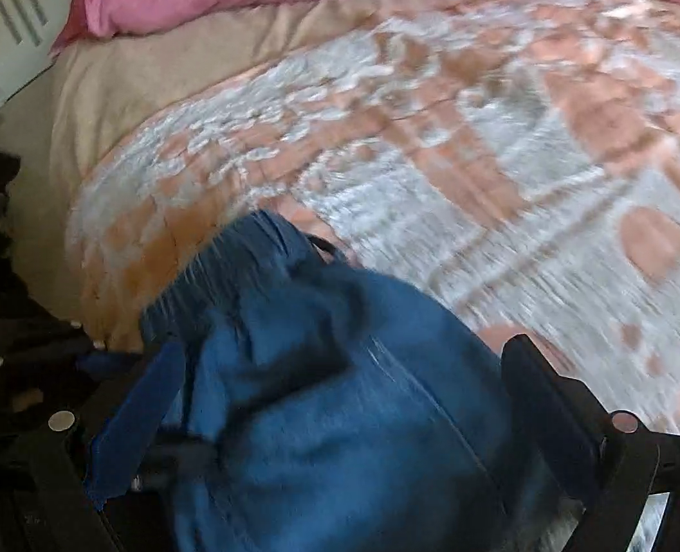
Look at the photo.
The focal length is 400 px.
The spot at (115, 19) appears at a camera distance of 36.9 cm.
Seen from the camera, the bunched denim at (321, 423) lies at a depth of 13.6 cm.
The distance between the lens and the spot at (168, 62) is 35.6 cm.
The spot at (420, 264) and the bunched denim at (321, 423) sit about 9.7 cm from each other.
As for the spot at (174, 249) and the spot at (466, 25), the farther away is the spot at (466, 25).
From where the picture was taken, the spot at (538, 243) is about 19.0 cm away.
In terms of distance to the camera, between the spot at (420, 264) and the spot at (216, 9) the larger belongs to the spot at (216, 9).
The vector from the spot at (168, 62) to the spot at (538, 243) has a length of 40.0 cm.
